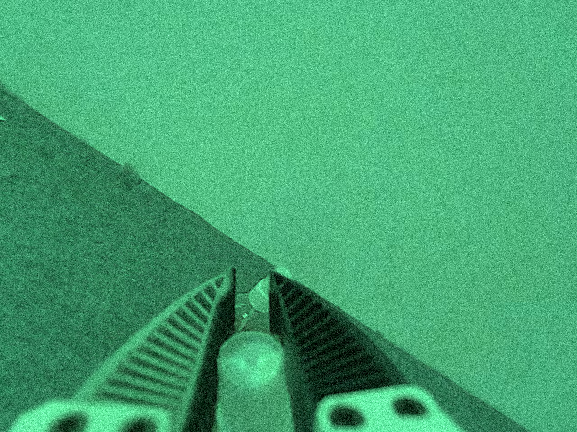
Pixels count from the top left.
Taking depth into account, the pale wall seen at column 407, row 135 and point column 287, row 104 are 13 centimetres apart.
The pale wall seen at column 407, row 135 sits 41 centimetres from the camera.
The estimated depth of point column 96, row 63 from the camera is 44 centimetres.
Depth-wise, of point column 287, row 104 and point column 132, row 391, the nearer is point column 132, row 391.
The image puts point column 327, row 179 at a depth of 46 centimetres.
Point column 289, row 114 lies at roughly 43 centimetres from the camera.
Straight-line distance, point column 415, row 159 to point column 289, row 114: 14 centimetres.
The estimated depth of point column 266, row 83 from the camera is 42 centimetres.
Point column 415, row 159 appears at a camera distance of 42 centimetres.
